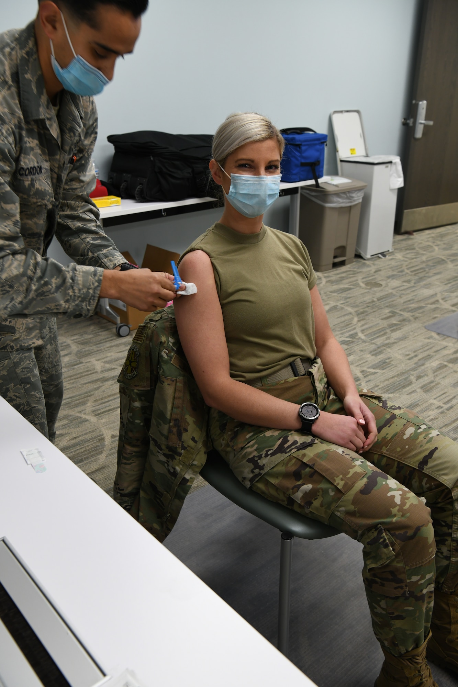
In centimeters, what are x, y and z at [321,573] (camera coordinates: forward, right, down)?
(151, 27, 68)

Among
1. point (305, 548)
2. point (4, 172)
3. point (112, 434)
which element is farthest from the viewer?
point (112, 434)

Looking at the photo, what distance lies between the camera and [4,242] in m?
0.97

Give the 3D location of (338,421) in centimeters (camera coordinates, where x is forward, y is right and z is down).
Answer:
(117, 25, 18)

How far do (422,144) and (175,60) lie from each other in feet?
9.58

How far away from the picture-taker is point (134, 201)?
3.21 m

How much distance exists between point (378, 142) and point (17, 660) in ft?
18.1

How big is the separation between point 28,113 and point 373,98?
4665 millimetres

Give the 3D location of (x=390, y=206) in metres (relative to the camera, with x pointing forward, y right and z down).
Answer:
(4.67, 1.48, -1.25)

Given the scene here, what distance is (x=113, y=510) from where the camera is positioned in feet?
2.45

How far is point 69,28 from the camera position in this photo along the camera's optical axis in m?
1.00

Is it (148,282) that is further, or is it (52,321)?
(52,321)

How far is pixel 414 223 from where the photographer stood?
5484mm

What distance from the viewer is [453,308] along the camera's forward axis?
11.4 ft

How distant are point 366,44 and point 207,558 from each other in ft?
15.5

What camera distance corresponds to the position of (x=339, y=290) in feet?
12.8

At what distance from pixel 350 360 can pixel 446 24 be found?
4037 millimetres

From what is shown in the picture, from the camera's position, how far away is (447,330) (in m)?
3.14

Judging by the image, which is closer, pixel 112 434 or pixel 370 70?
pixel 112 434

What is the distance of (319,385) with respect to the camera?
1293 millimetres

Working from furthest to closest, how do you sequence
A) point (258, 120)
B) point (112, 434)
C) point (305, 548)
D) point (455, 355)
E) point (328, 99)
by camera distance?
point (328, 99), point (455, 355), point (112, 434), point (305, 548), point (258, 120)

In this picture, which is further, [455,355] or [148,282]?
[455,355]

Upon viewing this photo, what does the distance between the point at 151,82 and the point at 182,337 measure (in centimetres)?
289
